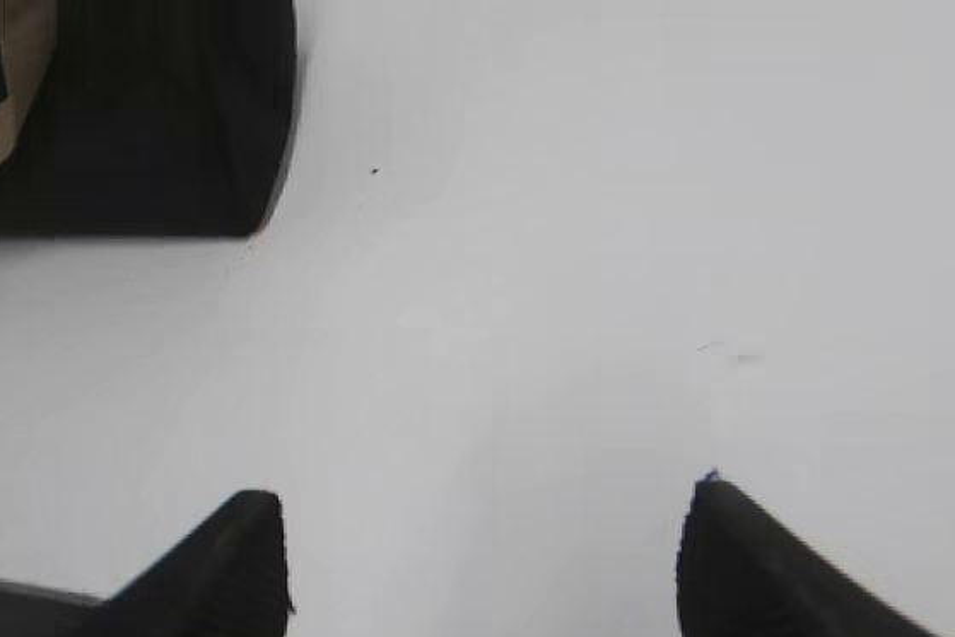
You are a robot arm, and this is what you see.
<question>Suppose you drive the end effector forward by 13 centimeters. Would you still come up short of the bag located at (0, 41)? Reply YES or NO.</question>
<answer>YES</answer>
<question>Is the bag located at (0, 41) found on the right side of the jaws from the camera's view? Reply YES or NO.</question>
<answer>NO</answer>
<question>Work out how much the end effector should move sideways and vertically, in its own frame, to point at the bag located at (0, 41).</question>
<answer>left by 18.4 centimeters, up by 5.7 centimeters</answer>
